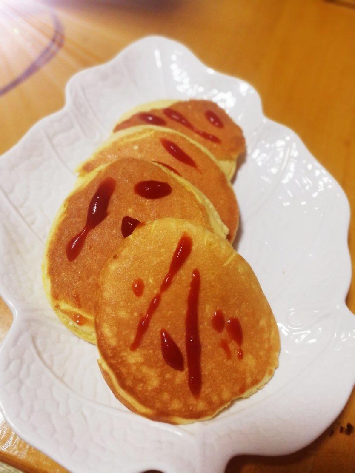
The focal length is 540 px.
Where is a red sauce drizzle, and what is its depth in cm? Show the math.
Location: (193, 335)
Edge pixels: (193, 270), (195, 397)
Span in pixels = √((195 − 193)² + (397 − 270)²) = 127 px
Actual span ≈ 6.2 cm
Distance = focal length × actual span / span in pixels = 540 × 6.2 / 127 = 26.4 cm
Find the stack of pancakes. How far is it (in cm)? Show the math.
Location: (164, 265)
Edge pixels: (140, 106), (185, 421)
Span in pixels = √((185 − 140)² + (421 − 106)²) = 318 px
Actual span ≈ 16.1 cm
Distance = focal length × actual span / span in pixels = 540 × 16.1 / 318 = 27.3 cm
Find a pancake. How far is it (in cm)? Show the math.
Location: (181, 323)
Edge pixels: (152, 222), (210, 417)
Span in pixels = √((210 − 152)² + (417 − 222)²) = 203 px
Actual span ≈ 9.9 cm
Distance = focal length × actual span / span in pixels = 540 × 9.9 / 203 = 26.3 cm
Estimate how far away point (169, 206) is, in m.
0.28
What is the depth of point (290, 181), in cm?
34.7
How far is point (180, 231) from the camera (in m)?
0.27
